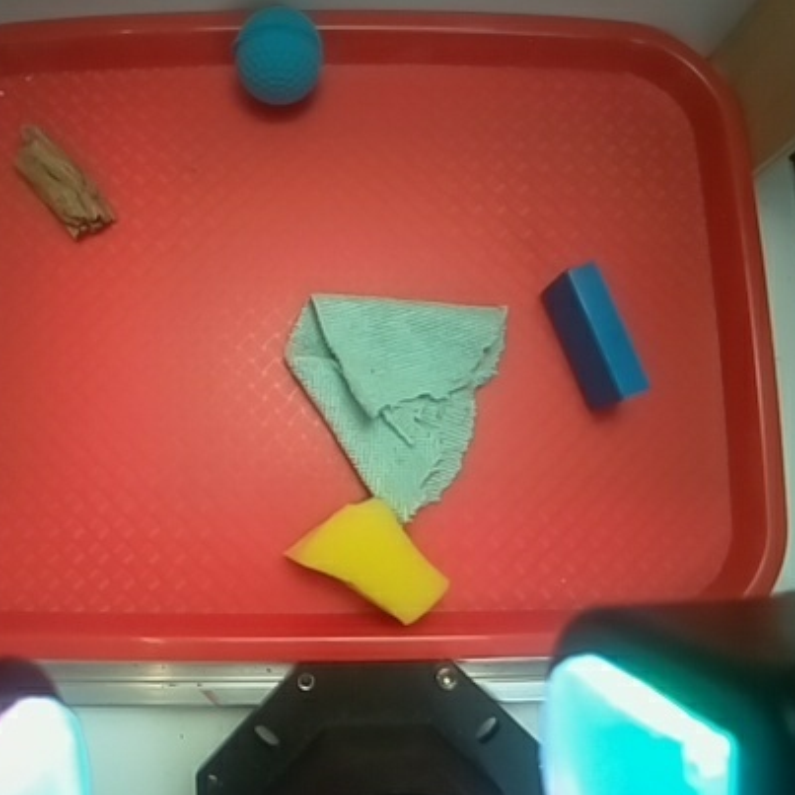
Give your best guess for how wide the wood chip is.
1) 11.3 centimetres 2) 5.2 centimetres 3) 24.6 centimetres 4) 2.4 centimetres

4) 2.4 centimetres

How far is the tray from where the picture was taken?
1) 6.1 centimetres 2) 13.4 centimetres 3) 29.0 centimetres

3) 29.0 centimetres

